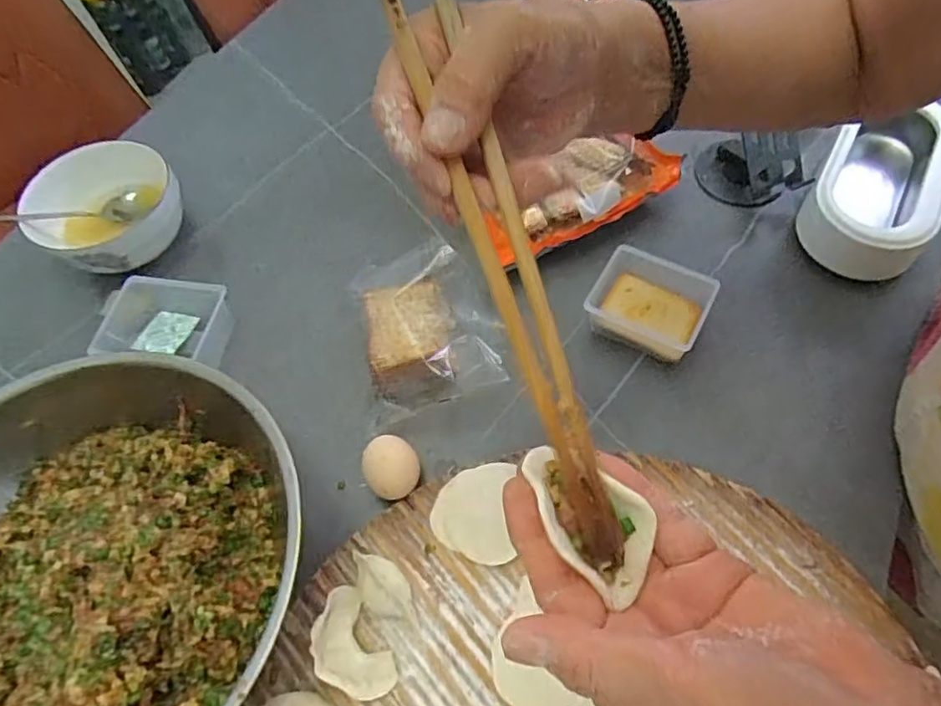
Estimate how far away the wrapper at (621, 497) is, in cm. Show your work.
Edges: (526, 452), (645, 580)
Real span ≈ 6.5 cm
Apparent span = √((645 - 526)² + (580 - 452)²) = 175 px
Focal length ≈ 610 px
Distance from the camera = focal length × real span / apparent span = 610 × 6.5 / 175 = 22.7 cm
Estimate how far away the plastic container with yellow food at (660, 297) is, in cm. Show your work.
Edges: (598, 277), (702, 327)
Real span ≈ 9.4 cm
Apparent span = √((702 - 598)² + (327 - 277)²) = 115 px
Distance from the camera = focal length × real span / apparent span = 610 × 9.4 / 115 = 49.9 cm
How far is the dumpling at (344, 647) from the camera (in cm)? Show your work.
Edges: (329, 593), (383, 697)
Real span ≈ 7.3 cm
Apparent span = √((383 - 329)² + (697 - 593)²) = 117 px
Distance from the camera = focal length × real span / apparent span = 610 × 7.3 / 117 = 38.1 cm
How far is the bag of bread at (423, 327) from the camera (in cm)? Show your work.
Edges: (412, 249), (455, 401)
Real span ≈ 12.7 cm
Apparent span = √((455 - 412)² + (401 - 249)²) = 158 px
Distance from the camera = focal length × real span / apparent span = 610 × 12.7 / 158 = 49.0 cm
